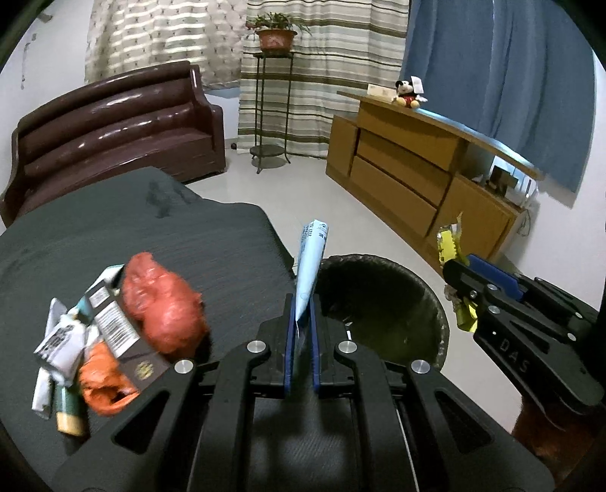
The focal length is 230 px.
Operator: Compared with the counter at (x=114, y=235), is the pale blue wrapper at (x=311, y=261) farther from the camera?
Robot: No
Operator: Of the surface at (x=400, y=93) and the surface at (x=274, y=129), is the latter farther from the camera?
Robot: Yes
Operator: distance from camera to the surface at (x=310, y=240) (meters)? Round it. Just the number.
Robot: 0.13
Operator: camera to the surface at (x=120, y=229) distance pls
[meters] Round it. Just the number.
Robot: 0.22
